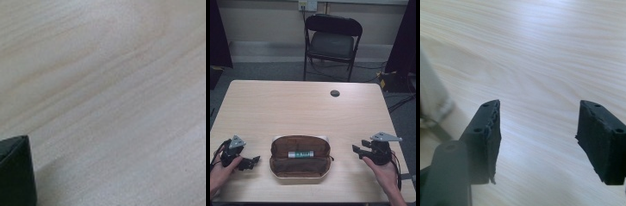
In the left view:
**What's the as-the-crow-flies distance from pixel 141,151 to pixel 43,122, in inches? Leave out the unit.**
1.5

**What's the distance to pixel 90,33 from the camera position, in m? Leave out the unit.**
0.139

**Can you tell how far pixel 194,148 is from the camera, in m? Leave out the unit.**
0.104

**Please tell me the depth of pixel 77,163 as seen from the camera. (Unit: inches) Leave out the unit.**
4.3

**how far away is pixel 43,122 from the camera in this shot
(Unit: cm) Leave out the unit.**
11.9

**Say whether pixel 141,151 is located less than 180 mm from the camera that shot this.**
yes

